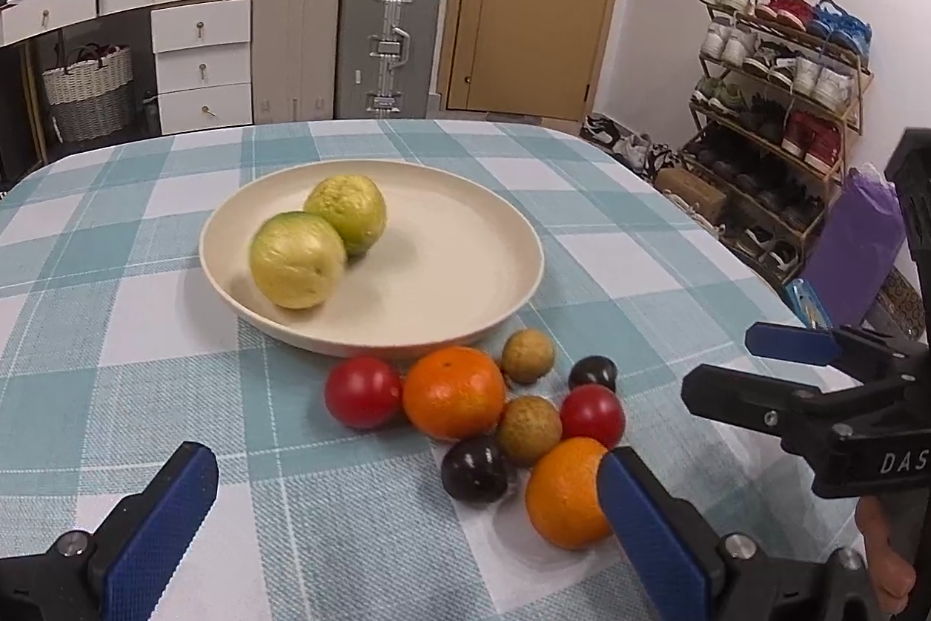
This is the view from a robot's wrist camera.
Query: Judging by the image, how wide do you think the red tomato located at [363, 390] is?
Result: Probably around 34 mm.
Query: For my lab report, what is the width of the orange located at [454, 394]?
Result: Around 44 mm across.
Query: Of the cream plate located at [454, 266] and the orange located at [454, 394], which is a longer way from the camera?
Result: My answer is the cream plate.
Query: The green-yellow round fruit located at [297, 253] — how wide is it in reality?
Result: About 53 mm across.
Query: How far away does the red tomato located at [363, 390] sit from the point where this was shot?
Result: 194 mm or so.
